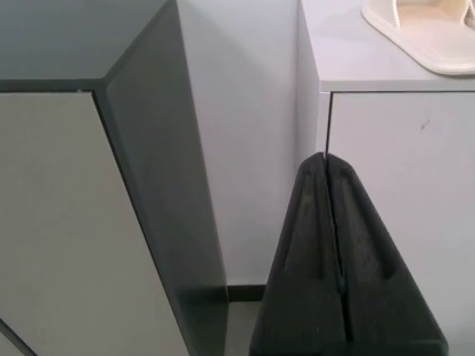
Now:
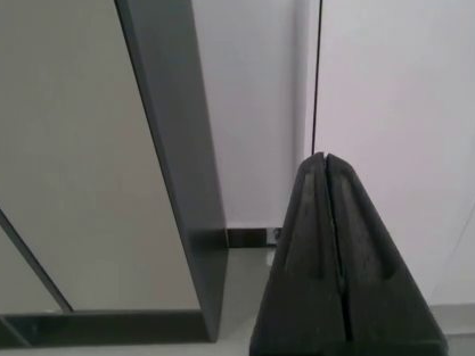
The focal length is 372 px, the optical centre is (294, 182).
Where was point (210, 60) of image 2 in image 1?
[210, 137]
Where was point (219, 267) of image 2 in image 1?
[220, 331]
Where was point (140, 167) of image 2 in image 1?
[141, 281]
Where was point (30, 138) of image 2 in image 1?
[29, 261]
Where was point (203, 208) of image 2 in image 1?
[204, 286]
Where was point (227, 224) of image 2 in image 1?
[227, 281]
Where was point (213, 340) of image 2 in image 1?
out of view
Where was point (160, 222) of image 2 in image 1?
[161, 322]
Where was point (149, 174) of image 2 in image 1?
[150, 286]
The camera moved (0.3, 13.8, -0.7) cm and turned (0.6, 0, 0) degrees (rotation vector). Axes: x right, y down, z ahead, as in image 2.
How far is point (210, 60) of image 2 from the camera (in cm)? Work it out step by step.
Same point in image 1: (210, 137)
Lens distortion: small
Corrected for the turn = (210, 137) rotated by (-0.6, 0, 0) degrees = (210, 141)
Shift in y = 141 - 60 = 81 px
Pixels from centre = 141 - 182 = -41 px
Depth = (focal length · move down - pixels from centre · move ahead) / shift = (372 · 13.8 - (-41) · (-0.7)) / 81 = (5133.6 - 28.7) / 81 = 5104.9 / 81 = 63.0 cm
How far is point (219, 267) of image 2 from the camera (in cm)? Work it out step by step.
Same point in image 1: (220, 331)
Lens distortion: small
Corrected for the turn = (220, 331) rotated by (-0.6, 0, 0) degrees = (220, 336)
Shift in y = 336 - 267 = 69 px
Pixels from centre = 336 - 182 = 154 px
Depth = (focal length · move down - pixels from centre · move ahead) / shift = (372 · 13.8 - 154 · (-0.7)) / 69 = (5133.6 - (-107.8)) / 69 = 5241.4 / 69 = 76.0 cm
